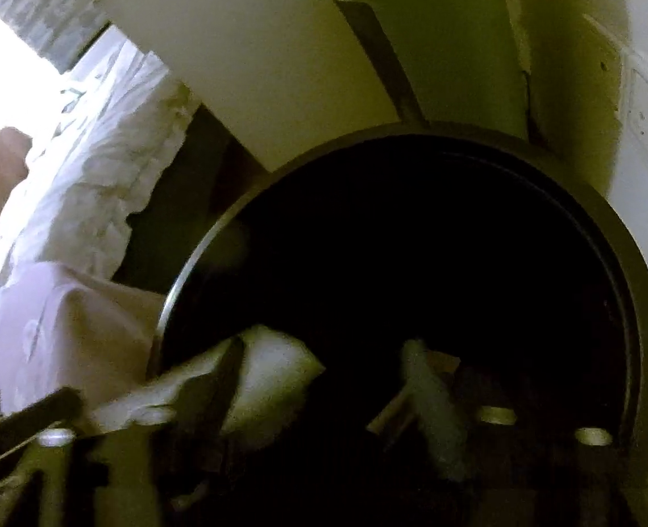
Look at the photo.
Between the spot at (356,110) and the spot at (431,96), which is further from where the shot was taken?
the spot at (356,110)
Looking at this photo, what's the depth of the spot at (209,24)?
44.1 centimetres
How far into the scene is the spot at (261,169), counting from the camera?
106.8 centimetres
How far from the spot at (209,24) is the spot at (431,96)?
36.8 centimetres
